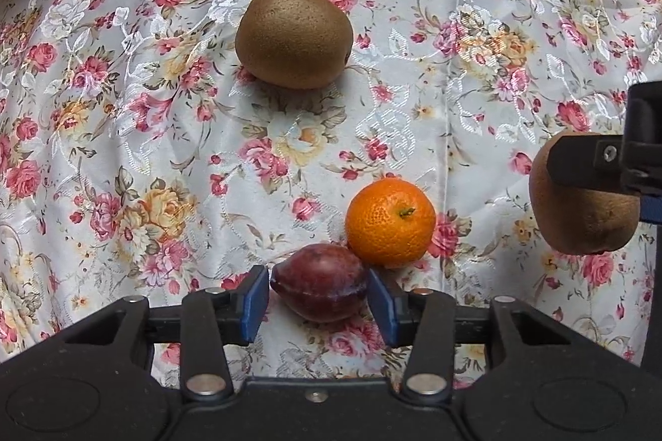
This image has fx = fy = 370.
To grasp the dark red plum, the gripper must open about 4 cm.
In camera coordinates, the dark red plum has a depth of 14 cm.
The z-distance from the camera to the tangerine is 16 cm.
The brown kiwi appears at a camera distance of 16 cm.
